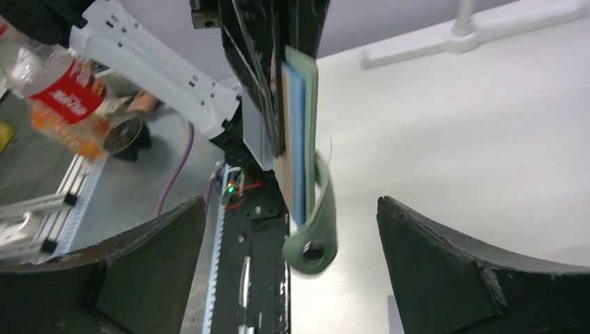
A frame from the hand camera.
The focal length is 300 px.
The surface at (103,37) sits 32 centimeters from the camera.
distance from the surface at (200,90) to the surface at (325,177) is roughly 30 centimeters
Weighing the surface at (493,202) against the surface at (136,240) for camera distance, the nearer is the surface at (136,240).
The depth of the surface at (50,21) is 30 centimeters.
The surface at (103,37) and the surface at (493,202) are 51 centimeters apart.
